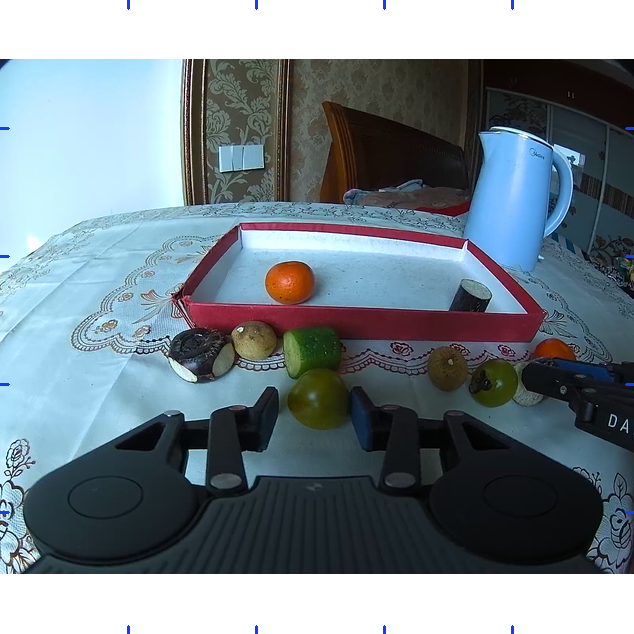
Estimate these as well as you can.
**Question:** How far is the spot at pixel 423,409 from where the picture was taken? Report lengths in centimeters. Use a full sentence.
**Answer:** Looking through the camera, the spot at pixel 423,409 is about 17cm away.

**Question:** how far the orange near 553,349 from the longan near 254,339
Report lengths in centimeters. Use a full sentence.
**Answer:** The straight-line distance between the orange near 553,349 and the longan near 254,339 is 24cm.

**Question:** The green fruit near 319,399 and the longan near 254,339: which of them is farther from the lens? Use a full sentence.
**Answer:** Out of the green fruit near 319,399 and the longan near 254,339, the one further from the camera is the longan.

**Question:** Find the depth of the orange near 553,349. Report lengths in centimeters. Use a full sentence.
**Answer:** The orange near 553,349 sits 18cm from the camera.

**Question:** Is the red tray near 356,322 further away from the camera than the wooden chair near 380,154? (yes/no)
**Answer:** No

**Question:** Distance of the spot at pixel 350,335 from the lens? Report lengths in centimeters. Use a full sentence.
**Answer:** The distance between the camera and the spot at pixel 350,335 comes out to 23cm.

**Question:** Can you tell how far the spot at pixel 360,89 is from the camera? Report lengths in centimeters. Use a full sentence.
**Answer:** In this image, the depth of the spot at pixel 360,89 is roughly 113cm.

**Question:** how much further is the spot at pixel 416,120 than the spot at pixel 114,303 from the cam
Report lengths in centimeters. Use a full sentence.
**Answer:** The difference in camera distance, the spot at pixel 416,120 minus the spot at pixel 114,303, is 129cm.

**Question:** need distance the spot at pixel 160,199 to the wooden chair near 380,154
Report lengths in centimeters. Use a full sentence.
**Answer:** The straight-line distance between the spot at pixel 160,199 and the wooden chair near 380,154 is 106cm.

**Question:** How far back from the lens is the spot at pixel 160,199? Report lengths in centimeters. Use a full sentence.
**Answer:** Along the camera's viewing axis, the spot at pixel 160,199 is 79cm out.

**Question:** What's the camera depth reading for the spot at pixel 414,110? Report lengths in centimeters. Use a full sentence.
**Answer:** The spot at pixel 414,110 appears at a camera distance of 150cm.

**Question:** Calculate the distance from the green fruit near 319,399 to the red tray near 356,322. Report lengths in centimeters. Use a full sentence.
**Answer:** The straight-line distance between the green fruit near 319,399 and the red tray near 356,322 is 9cm.

